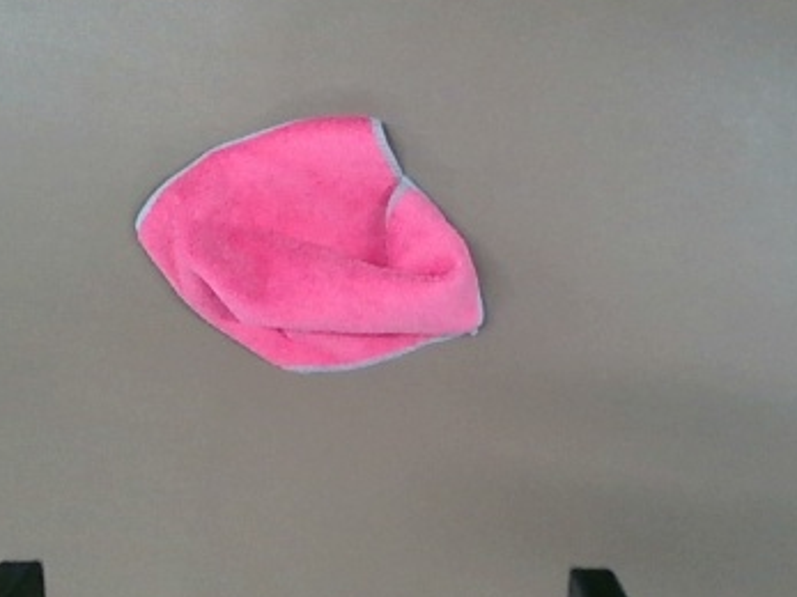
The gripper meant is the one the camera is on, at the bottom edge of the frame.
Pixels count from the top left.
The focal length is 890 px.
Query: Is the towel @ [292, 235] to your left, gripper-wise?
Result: Yes
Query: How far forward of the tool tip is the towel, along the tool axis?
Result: 39.9 cm
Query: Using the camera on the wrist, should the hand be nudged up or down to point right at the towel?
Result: Up
